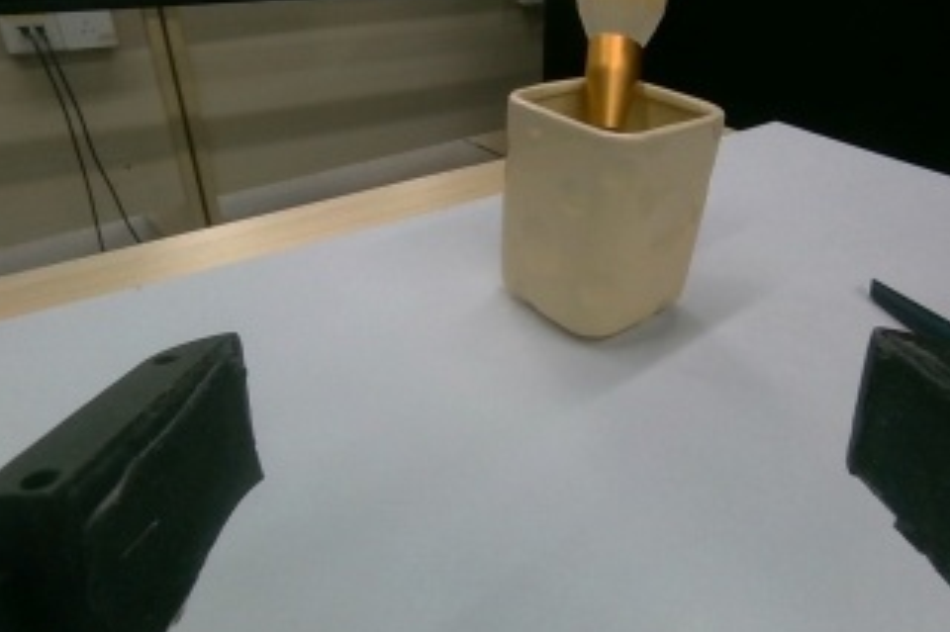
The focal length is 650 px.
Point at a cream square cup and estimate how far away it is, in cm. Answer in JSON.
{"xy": [607, 188], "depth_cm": 27.2}
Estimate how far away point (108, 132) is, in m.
1.230
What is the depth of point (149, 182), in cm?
132.1
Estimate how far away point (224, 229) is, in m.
0.455
